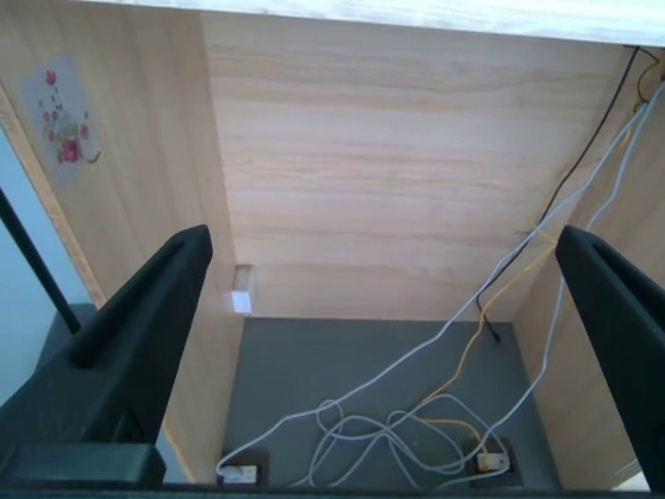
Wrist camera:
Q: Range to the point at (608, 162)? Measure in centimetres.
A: Around 86.9 cm.
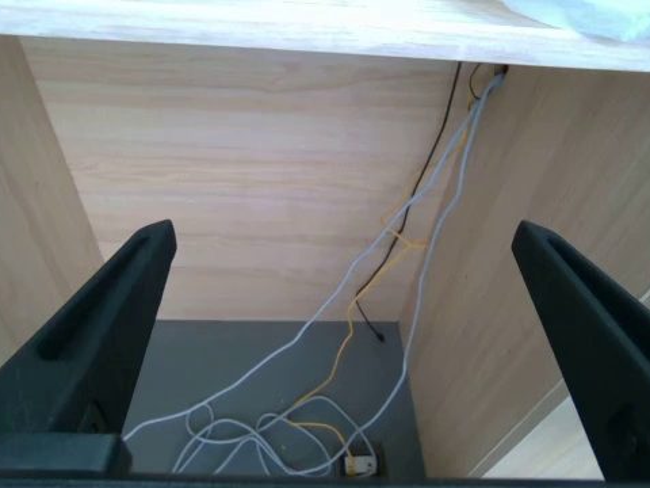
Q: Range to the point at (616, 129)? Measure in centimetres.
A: Around 49.6 cm.
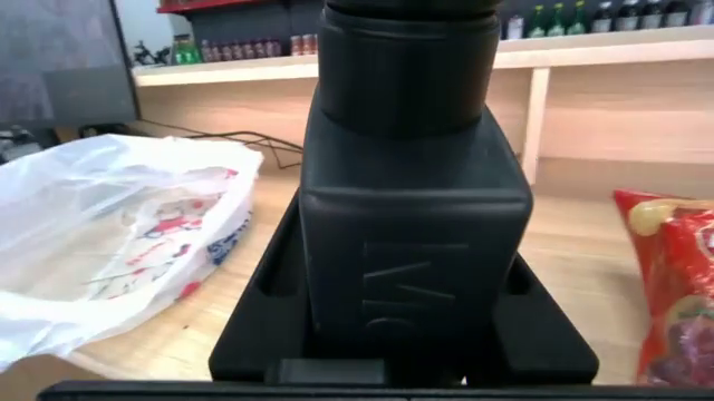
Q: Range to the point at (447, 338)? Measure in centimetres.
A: Around 7.4 cm.
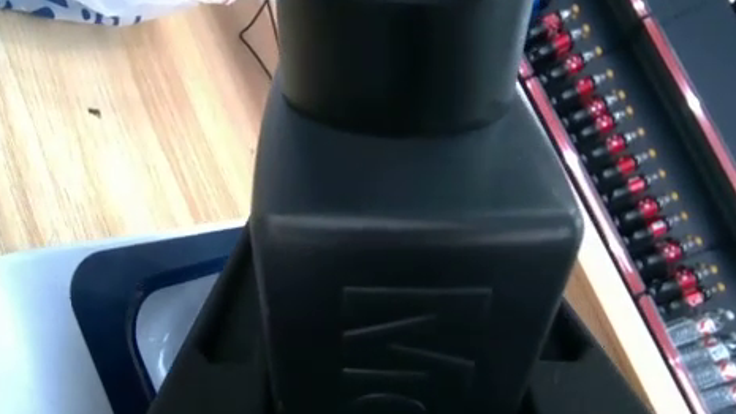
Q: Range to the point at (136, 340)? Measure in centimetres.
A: Around 10.9 cm.
